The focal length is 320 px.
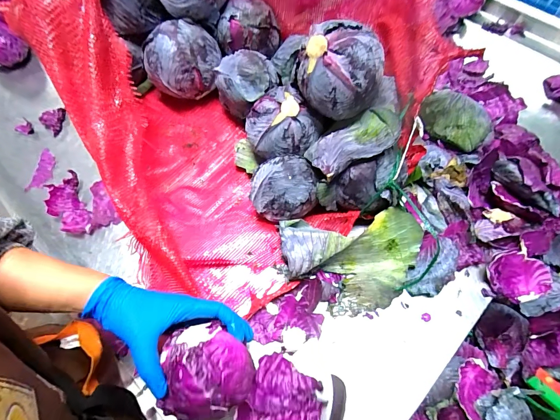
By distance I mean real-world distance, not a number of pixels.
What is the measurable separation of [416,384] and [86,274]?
47.2 centimetres

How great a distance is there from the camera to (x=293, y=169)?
0.497m

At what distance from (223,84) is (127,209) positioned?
0.287 metres

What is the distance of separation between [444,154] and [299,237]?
0.315 m

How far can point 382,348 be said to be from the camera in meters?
0.491

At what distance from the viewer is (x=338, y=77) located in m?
0.452

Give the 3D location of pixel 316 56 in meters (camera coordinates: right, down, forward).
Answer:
(0.052, -0.221, 0.458)

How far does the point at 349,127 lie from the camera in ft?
1.729

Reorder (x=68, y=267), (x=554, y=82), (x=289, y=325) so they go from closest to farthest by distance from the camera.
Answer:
1. (x=68, y=267)
2. (x=289, y=325)
3. (x=554, y=82)

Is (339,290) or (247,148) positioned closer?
(339,290)

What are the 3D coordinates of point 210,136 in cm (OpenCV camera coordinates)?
(-14.6, -15.5, 66.6)

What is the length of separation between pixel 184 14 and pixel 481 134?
1.934 ft

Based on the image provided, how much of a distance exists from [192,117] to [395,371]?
0.606 m

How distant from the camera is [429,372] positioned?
47.2 cm

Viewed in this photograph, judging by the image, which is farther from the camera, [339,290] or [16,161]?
[16,161]

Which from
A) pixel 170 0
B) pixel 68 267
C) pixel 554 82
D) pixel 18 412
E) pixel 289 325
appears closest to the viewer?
pixel 18 412

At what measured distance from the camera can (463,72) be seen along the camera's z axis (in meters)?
0.666

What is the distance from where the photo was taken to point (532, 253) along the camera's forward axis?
0.496 m

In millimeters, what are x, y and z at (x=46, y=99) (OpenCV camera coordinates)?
(-547, -257, 741)

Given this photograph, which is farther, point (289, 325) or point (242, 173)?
point (242, 173)

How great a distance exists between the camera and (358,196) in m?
0.497

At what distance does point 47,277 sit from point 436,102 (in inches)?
25.95

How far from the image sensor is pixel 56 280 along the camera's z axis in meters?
0.346
